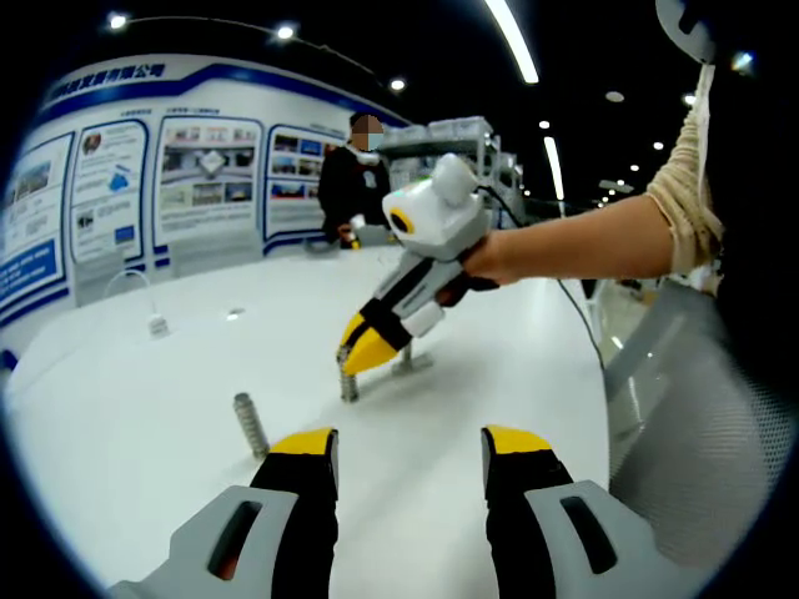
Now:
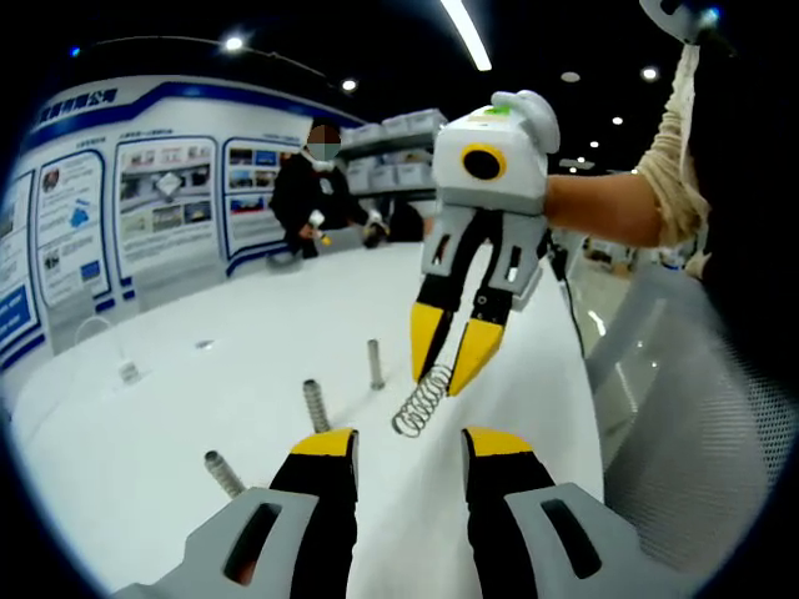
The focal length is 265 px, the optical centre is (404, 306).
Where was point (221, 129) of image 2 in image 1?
[268, 114]
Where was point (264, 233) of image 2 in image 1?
[302, 221]
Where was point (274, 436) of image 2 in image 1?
[299, 397]
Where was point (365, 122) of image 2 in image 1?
[411, 123]
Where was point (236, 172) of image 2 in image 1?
[280, 158]
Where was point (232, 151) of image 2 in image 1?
[278, 137]
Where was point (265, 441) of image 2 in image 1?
[290, 400]
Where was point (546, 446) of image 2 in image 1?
[557, 437]
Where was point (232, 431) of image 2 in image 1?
[258, 388]
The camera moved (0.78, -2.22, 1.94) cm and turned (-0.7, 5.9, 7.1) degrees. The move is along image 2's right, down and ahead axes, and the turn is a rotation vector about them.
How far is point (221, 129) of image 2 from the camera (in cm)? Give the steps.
Same point in image 1: (268, 114)
Lens distortion: too large to triangulate
Depth by eye: about 147.3 cm
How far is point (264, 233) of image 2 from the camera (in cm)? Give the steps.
Same point in image 1: (302, 221)
Lens distortion: too large to triangulate
Depth by eye: about 217.3 cm
